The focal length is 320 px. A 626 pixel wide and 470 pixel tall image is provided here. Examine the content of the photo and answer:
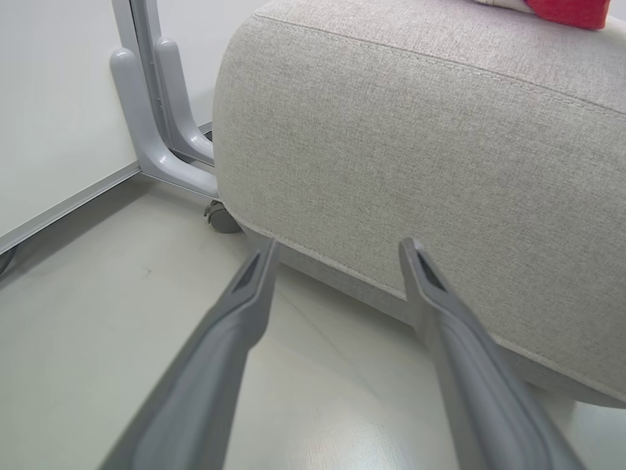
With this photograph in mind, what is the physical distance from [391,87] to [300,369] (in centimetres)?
32.1

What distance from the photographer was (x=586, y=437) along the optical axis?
0.334m

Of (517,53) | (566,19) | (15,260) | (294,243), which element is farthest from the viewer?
(15,260)

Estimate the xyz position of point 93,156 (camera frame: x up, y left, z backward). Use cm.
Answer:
(10.9, 30.3, -46.5)

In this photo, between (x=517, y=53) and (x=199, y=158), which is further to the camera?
(x=199, y=158)

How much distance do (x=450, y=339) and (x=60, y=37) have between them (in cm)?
50.1

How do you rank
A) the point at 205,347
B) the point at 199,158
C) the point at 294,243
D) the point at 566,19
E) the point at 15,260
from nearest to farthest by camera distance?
the point at 205,347
the point at 566,19
the point at 294,243
the point at 15,260
the point at 199,158

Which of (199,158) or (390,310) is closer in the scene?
(390,310)

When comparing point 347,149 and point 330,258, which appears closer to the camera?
point 347,149

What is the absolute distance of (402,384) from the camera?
38.0 centimetres

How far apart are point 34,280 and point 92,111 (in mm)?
238

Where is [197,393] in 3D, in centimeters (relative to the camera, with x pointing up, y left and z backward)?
(-3.0, 2.2, -6.4)

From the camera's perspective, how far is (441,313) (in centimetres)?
7.2

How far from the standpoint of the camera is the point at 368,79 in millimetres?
234

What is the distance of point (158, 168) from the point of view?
1.742 ft

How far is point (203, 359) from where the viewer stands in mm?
70

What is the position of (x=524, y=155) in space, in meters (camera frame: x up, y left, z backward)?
(0.053, -0.142, -0.199)

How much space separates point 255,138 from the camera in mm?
308

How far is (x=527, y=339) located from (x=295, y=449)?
250mm

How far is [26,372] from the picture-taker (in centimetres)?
37.0

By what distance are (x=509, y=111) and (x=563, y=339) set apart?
0.197 metres

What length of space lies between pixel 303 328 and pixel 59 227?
417 mm

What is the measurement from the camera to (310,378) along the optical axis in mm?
382
